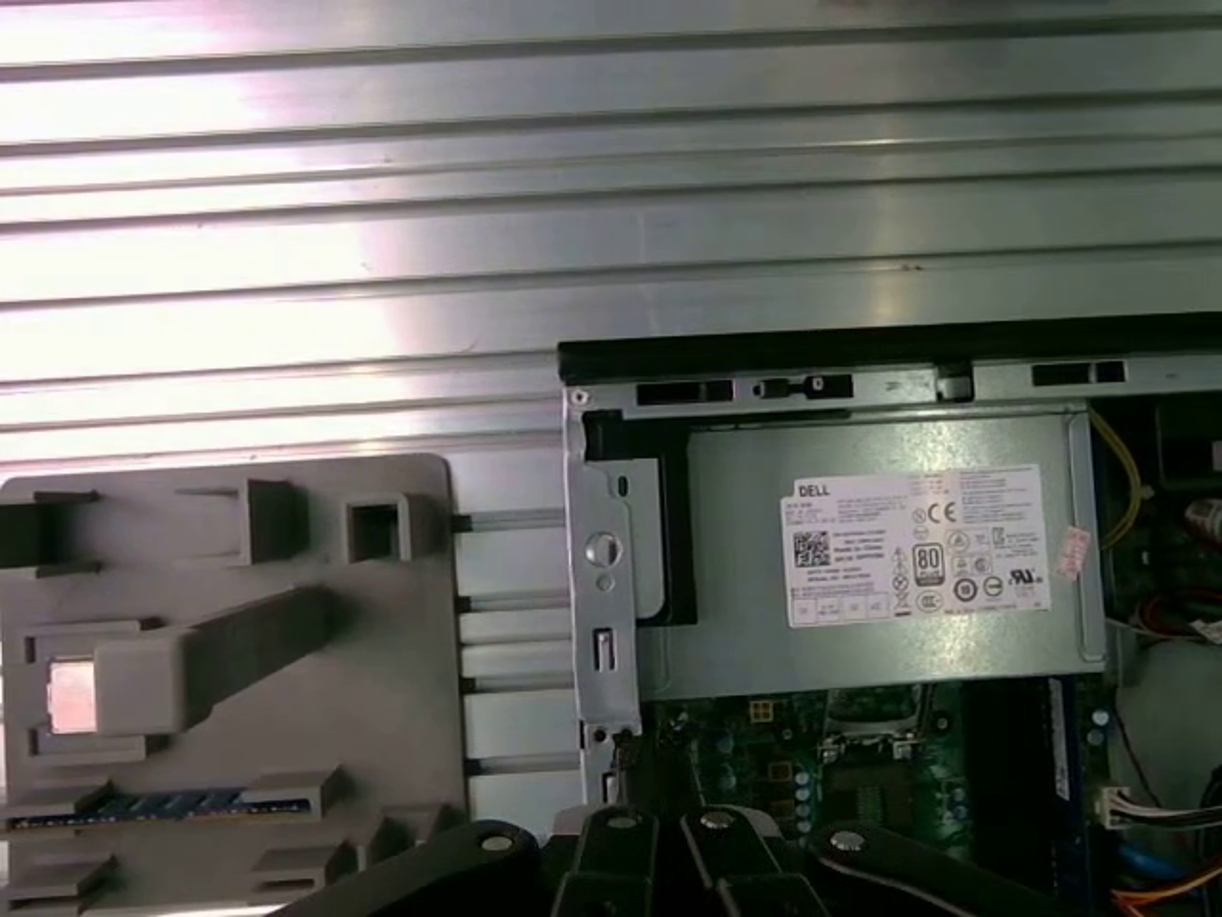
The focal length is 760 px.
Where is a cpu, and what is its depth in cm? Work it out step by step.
Location: (73, 694)
Opposite edges: (71, 656), (71, 732)
Size in pixels = 732 - 656 = 76 px
True size ~ 3.5 cm
Depth = focal length * true size / size in pixels = 760 * 3.5 / 76 = 35.0 cm
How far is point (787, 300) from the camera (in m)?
0.382
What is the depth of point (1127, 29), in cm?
39.1
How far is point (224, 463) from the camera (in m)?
0.372
